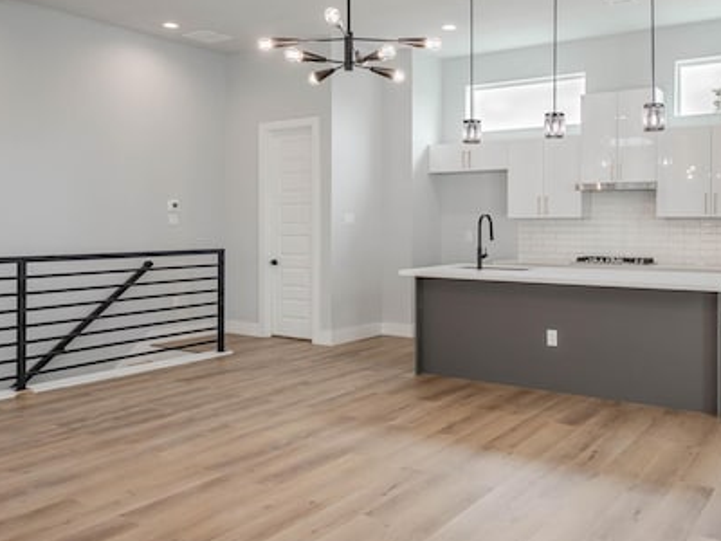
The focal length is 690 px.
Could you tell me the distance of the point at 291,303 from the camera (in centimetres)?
787

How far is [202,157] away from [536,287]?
4343 mm

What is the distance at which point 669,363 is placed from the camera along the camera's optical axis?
15.1 ft

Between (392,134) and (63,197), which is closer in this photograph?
(63,197)

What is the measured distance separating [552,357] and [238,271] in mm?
4213

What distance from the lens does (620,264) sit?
653 cm

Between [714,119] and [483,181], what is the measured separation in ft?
8.16

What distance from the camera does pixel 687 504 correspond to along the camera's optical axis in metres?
3.09

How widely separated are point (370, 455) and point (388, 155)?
4.65 m

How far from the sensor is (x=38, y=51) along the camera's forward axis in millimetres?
6327

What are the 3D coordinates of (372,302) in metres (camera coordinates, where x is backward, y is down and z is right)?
(-7.87, 0.35, 0.14)

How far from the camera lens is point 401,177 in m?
7.77

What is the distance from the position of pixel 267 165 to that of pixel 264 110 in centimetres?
61

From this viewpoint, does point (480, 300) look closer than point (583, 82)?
Yes

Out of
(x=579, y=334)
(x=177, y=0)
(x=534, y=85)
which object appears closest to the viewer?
(x=579, y=334)

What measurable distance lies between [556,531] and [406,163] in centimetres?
534

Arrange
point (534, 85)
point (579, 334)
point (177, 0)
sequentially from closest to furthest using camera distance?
point (579, 334) < point (177, 0) < point (534, 85)

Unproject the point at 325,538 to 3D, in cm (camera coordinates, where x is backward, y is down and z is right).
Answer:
(-290, 109, -14)

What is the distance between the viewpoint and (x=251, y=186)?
315 inches

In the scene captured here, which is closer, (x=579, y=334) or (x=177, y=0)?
(x=579, y=334)

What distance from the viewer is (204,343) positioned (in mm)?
7285

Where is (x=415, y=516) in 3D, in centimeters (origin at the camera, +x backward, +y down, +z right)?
(-308, 107, 25)

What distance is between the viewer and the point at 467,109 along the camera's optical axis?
7954mm
